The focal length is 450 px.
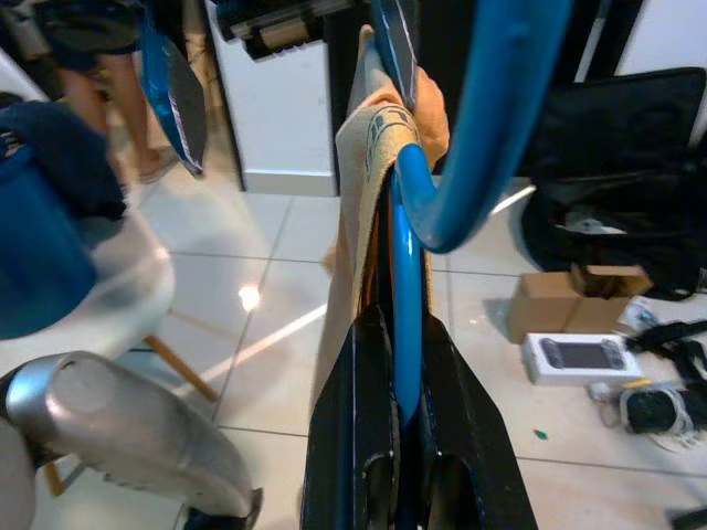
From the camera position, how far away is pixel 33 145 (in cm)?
69.5

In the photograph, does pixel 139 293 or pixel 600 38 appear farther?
pixel 600 38

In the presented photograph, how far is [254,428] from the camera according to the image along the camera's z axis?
988mm

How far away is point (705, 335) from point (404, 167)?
4.346ft

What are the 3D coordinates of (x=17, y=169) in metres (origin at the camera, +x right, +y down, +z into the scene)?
(-0.517, -0.139, 0.684)

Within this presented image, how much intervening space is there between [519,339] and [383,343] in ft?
3.631

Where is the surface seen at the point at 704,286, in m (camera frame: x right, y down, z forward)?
(0.898, 0.069, 1.140)

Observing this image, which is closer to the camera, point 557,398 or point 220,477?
point 220,477

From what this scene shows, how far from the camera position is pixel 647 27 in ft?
3.541

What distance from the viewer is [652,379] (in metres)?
1.000

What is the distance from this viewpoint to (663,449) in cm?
90.8

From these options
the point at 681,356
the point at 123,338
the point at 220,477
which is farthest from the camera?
the point at 681,356

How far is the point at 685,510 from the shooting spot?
2.745ft

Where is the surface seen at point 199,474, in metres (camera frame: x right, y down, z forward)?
(-0.156, 0.216, 0.448)

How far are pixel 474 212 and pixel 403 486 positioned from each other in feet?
0.139

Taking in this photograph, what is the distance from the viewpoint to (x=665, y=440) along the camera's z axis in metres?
0.919

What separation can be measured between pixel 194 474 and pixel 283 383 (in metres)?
0.627

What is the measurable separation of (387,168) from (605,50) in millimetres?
1336

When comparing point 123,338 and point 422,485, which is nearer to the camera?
point 422,485

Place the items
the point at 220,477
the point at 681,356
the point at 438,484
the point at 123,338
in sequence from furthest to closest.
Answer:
the point at 681,356, the point at 123,338, the point at 220,477, the point at 438,484

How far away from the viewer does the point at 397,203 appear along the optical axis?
7.4 centimetres

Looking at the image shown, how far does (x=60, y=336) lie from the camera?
80.7 centimetres

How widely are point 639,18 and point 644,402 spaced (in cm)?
89.2
